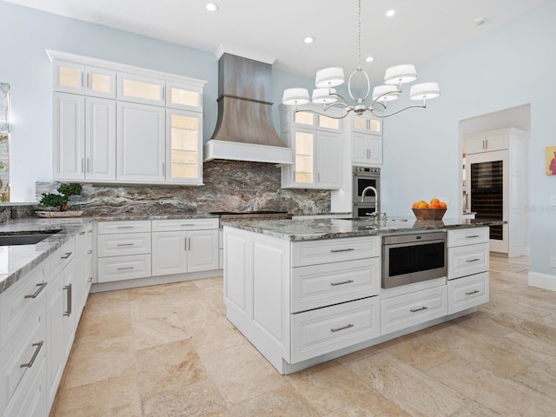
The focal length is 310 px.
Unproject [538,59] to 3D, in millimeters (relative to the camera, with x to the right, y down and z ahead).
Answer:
(3072, -1759, 3641)

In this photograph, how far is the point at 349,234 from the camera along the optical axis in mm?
1926

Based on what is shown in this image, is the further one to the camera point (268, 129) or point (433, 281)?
point (268, 129)

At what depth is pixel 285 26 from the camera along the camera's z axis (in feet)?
12.9

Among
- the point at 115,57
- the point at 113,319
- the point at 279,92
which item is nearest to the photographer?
the point at 113,319

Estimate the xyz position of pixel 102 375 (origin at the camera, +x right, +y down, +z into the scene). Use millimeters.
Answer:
(-1049, 997, 1838)

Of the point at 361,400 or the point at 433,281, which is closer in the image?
the point at 361,400

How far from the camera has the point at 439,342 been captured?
2.25 metres

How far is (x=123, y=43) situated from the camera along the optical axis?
13.3 ft

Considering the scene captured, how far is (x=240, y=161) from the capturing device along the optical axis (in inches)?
191

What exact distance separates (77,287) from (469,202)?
265 inches

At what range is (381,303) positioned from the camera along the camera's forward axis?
83.4 inches

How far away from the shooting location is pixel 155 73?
12.5ft

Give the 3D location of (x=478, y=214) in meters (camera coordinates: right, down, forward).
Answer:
(3.98, 0.11, 6.12)

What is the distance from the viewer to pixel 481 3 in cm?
352

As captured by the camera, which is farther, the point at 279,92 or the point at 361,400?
the point at 279,92

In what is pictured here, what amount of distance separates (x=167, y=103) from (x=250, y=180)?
1.66m

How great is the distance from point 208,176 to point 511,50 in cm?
430

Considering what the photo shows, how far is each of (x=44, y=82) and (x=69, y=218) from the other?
172cm

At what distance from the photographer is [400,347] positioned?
2.18 metres

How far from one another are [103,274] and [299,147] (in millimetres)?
3316

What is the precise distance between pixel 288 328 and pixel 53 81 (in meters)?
3.60

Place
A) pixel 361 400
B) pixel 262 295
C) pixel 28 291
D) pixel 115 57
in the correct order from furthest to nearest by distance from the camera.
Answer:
pixel 115 57
pixel 262 295
pixel 361 400
pixel 28 291
